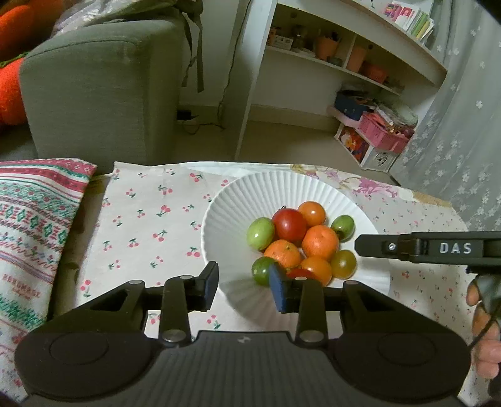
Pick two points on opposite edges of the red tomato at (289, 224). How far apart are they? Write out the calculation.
Real size ≈ 4.0 cm
Edge pixels: (271, 219), (306, 230)
Size in the image = √((306 − 271)² + (230 − 219)²) = 37 px
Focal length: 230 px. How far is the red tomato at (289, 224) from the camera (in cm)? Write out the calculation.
Distance from the camera = focal length × real size / size in the image = 230 × 4.0 / 37 = 24.9 cm
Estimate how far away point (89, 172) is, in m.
0.236
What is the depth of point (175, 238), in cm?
24.8
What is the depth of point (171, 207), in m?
0.273
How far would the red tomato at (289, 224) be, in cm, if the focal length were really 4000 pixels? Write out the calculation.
Distance from the camera = focal length × real size / size in the image = 4000 × 4.0 / 37 = 432.4 cm
